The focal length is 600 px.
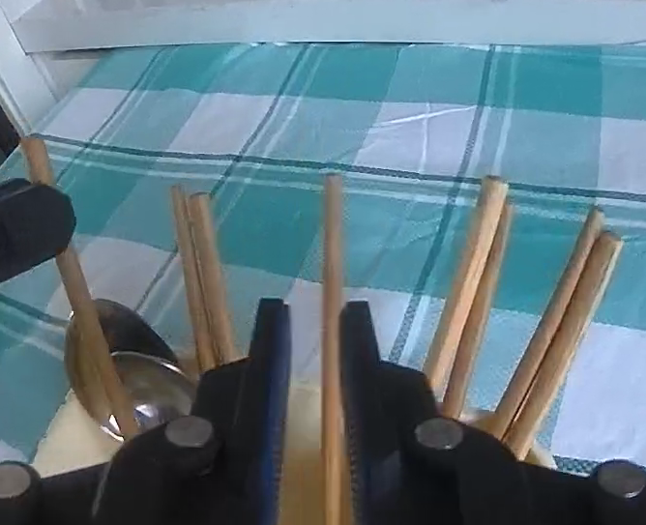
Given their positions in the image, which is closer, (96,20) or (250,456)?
(250,456)

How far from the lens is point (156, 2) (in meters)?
0.567

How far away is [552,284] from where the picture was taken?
12.38 inches

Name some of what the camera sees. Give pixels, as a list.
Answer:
- spoon [127,370]

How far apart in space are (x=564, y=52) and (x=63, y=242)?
0.419 meters

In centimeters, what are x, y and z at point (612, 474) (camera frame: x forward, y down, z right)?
(7.1, 3.1, 3.9)

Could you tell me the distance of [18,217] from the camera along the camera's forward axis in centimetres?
12.8

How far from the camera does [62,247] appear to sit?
138 millimetres

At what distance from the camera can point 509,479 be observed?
0.071m

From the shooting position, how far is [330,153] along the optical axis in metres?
0.429

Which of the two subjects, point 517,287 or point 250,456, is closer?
point 250,456

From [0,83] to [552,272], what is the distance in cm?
70.5

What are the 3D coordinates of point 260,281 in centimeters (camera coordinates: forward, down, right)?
(37.0, 1.2, -3.9)

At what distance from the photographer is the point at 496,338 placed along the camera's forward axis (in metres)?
0.306

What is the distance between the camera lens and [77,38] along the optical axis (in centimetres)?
64.3

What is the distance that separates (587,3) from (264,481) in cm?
44.1

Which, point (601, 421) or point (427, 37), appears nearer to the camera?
point (601, 421)

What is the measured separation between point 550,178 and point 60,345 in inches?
13.44
